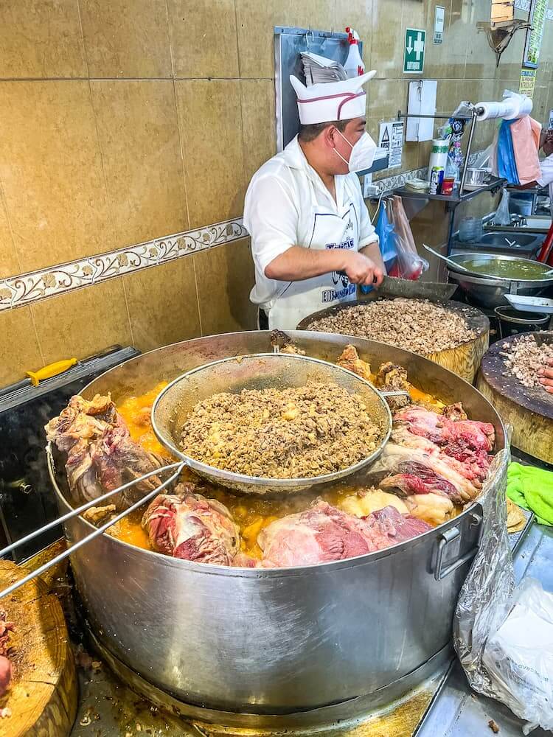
Depth comparison of the white paper hat and the large stainless steel pot at <291, 607>: the farther is the white paper hat.
The chopped meat in pan at <282, 432> has a depth from the camera of 1.52 meters.
The range from the camera to the large meat chunk at <332, 535> is 1.33 meters.
Taking depth into account, the white paper hat at <332, 99> and the spot at pixel <20, 116> are 1.03 meters apart.
In camera coordinates, the spot at pixel <147, 96> has a depth of 2.26 meters.
The estimated depth of the spot at pixel <161, 180> from the camera is 2.39 meters.
